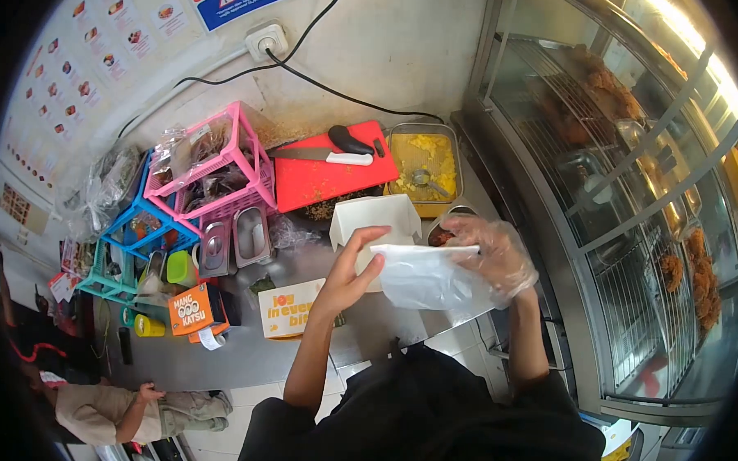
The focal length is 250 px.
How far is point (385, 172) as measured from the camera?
0.68 m

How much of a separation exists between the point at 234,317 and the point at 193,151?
1.555ft

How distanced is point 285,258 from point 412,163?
0.48 m

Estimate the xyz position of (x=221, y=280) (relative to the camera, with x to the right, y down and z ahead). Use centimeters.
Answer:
(-49.1, 16.7, 72.4)

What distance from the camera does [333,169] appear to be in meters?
0.70

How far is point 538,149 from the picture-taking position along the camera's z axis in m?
0.54

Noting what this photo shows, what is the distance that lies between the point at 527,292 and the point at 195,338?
809mm

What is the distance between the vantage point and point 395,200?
593 mm

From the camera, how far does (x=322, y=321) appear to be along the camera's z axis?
0.32 metres

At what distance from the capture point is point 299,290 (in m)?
0.53

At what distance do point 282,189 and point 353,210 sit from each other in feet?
0.83

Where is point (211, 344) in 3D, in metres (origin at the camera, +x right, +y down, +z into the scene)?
(-0.456, 0.327, 0.566)

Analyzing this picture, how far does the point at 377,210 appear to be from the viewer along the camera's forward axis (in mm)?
596

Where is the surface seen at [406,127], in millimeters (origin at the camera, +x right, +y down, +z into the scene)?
(132, -361, 830)

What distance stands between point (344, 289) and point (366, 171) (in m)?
0.44

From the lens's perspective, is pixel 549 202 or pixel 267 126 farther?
pixel 267 126

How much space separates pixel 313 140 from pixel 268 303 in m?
0.57

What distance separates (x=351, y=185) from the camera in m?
0.67

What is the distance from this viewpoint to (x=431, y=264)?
0.32 meters
